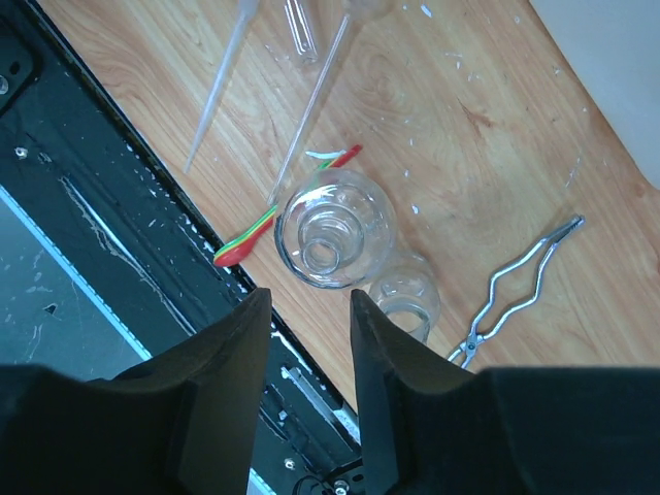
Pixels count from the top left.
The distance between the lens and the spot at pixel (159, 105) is 29.4 cm.
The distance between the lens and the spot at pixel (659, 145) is 24.5 cm.
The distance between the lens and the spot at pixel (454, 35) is 24.7 cm.
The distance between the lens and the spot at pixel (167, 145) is 30.2 cm.
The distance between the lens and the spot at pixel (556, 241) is 27.1 cm.
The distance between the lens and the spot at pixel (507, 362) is 30.5 cm.
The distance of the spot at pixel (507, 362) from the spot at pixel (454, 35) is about 23.5 cm.
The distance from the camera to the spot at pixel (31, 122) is 31.4 cm.
